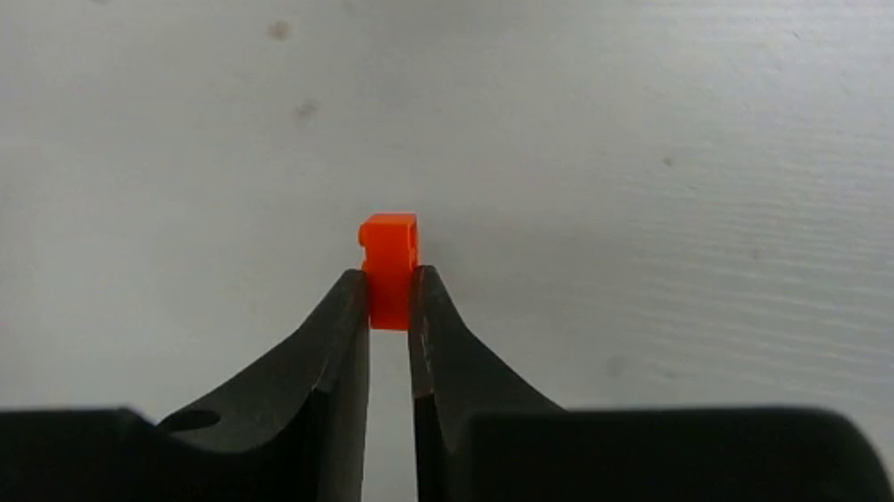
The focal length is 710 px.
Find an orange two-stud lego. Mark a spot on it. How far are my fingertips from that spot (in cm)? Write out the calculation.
Where the fingertips would meet: at (392, 283), depth ≈ 14.9 cm
Orange two-stud lego: at (387, 235), depth ≈ 14.6 cm
Forward = object depth - fingertip depth = 14.6 - 14.9 = -0.3 cm
Right of the fingertips ≈ -0.1 cm
Down from the fingertips ≈ -1.0 cm
Distance = √(forward² + right² + down²) = √((-0.3)² + (-0.1)² + (-1.0)²) = 1.0 cm
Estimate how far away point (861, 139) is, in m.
0.18
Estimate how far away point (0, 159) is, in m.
0.26
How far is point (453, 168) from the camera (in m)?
0.21
